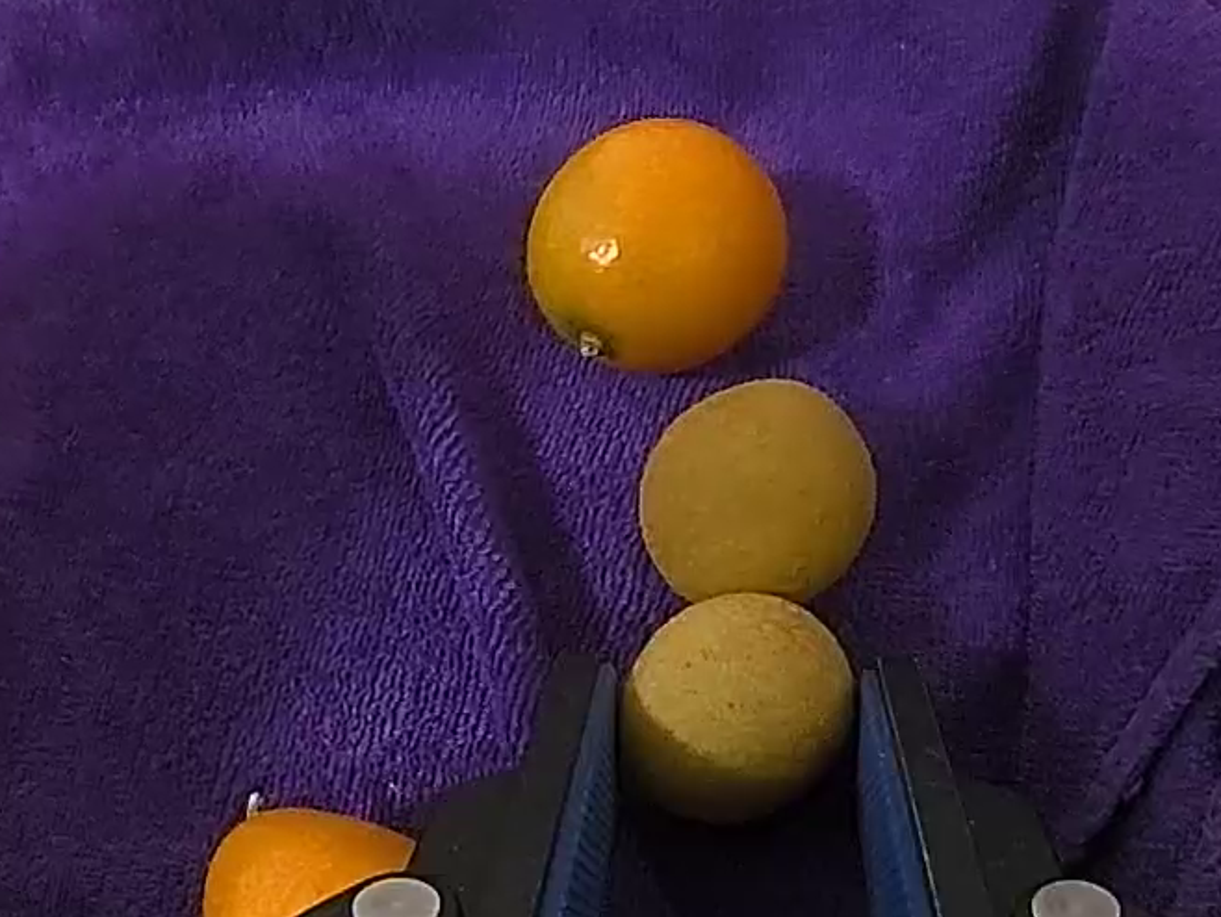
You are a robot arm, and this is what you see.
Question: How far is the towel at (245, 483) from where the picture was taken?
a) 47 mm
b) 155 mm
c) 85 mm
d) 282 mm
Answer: b

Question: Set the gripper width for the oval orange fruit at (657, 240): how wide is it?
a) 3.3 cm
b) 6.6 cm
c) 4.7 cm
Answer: a

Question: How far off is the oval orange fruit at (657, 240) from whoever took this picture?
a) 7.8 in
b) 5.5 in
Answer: b

